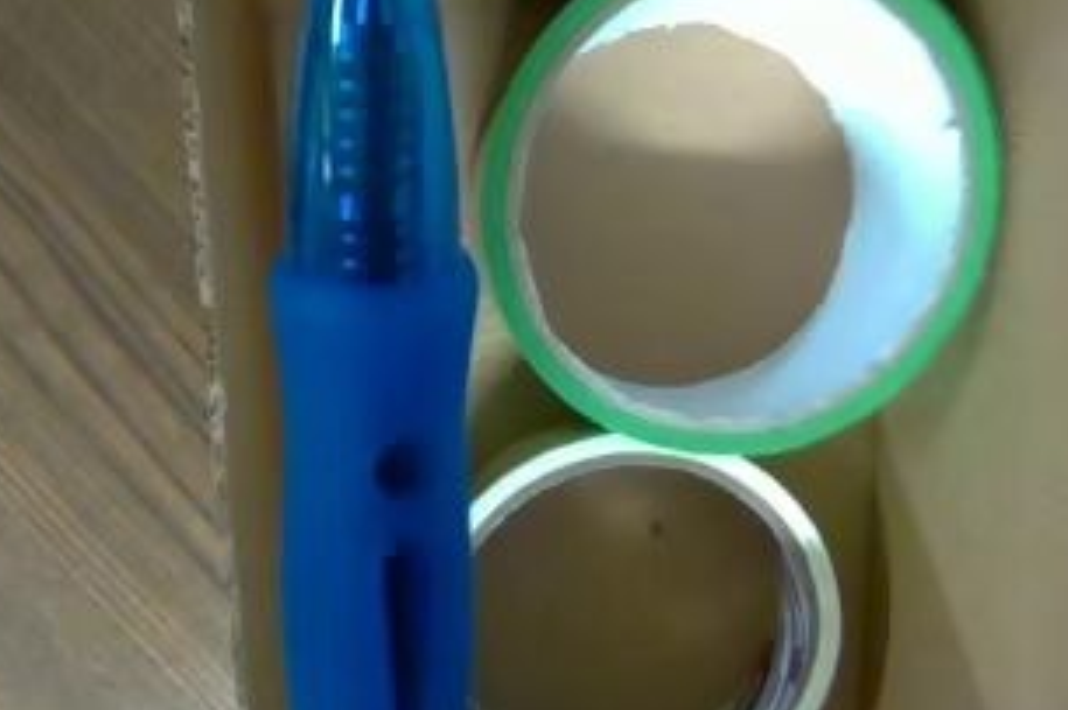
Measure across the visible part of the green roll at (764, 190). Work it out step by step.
True size ≈ 9.0 cm
Edges: (481, 190), (999, 190)
Size in the image = 999 - 481 = 518 px
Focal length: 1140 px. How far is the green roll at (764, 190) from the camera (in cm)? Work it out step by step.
Distance = focal length × true size / size in the image = 1140 × 9.0 / 518 = 19.8 cm
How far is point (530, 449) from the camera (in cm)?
24.4
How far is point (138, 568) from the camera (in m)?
0.270
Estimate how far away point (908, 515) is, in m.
0.244
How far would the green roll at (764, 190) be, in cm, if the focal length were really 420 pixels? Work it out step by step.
Distance = focal length × true size / size in the image = 420 × 9.0 / 518 = 7.3 cm
